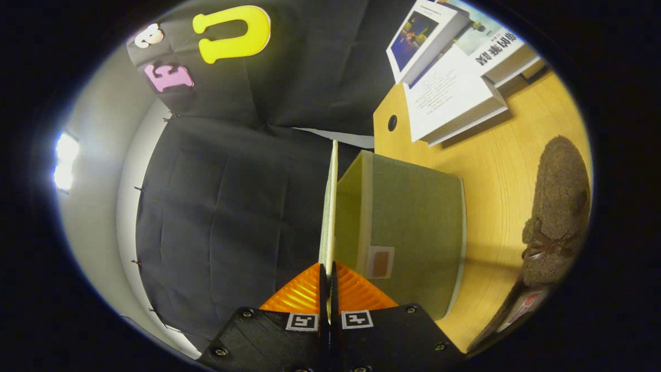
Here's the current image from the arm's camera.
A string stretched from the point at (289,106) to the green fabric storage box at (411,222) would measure 83.3 centimetres.
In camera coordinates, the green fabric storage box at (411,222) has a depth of 18.9 centimetres.
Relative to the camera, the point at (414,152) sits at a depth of 38.7 centimetres.
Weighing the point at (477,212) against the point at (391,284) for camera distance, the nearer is the point at (391,284).
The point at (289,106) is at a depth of 80.2 centimetres.
